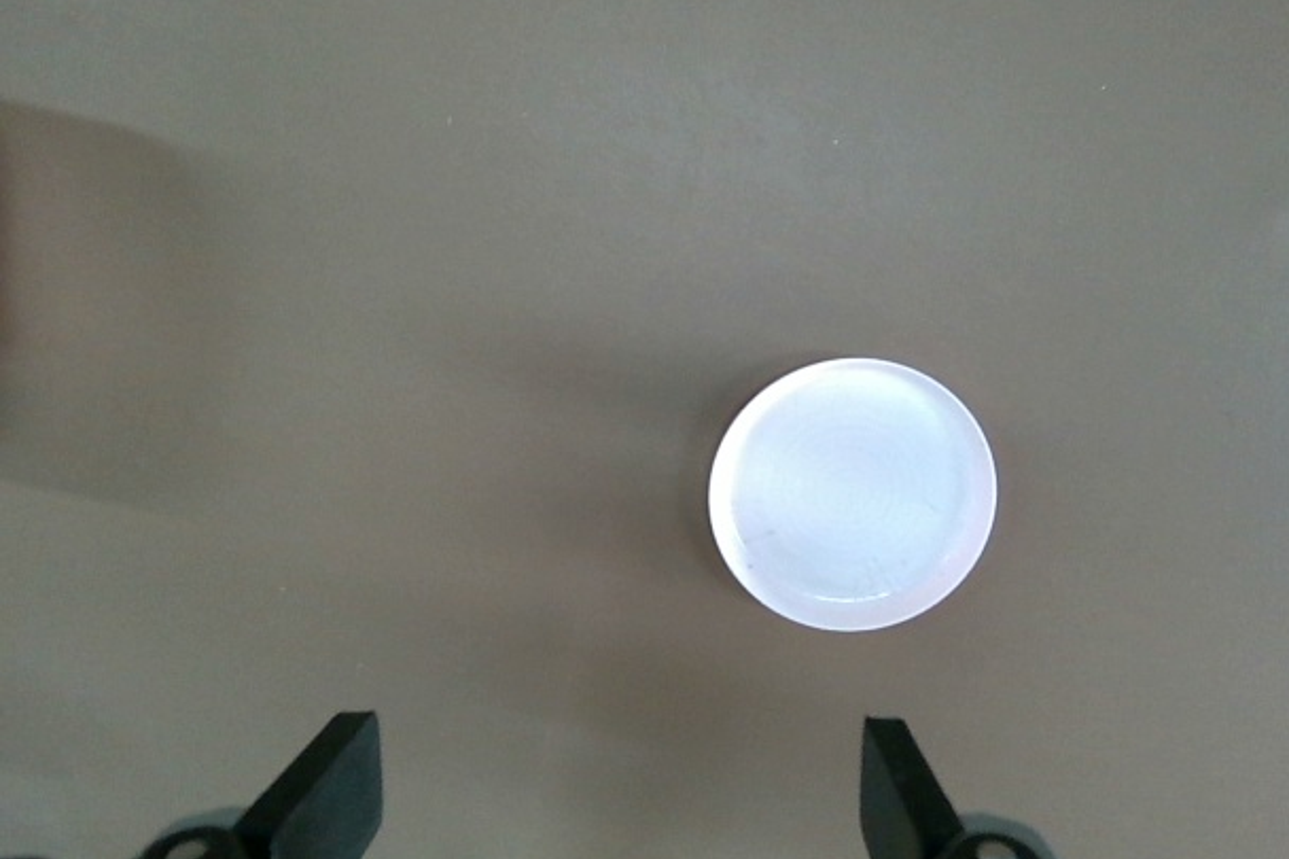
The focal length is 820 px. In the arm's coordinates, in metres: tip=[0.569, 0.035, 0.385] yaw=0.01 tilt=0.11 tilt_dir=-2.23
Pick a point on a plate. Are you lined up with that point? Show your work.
Plate: pixel (855, 486)
Spot straight below the gripper: (701, 411)
Offset right in the picture ≈ 0.102 m
Offset up in the picture ≈ -0.050 m
Picture right, in the arm's axes = (cos(yaw), sin(yaw)) = (cos(0.01), sin(0.01)) = (1.000, 0.010)
Picture up, in the arm's axes = (-sin(yaw), cos(yaw)) = (-0.010, 1.000)
Move = offset right × picture right + offset up × picture up = 0.102 × (1.000, 0.010) + (-0.050) × (-0.010, 1.000) = (0.102, -0.049) m
Goal = tip + move = (0.569, 0.035) + (0.102, -0.049) = (0.671, -0.014) m
Distance to move = √(0.102² + (-0.049)²) = 0.113 m
Lined up (within 0.02 m)? 0.113 ≥ 0.02, so no
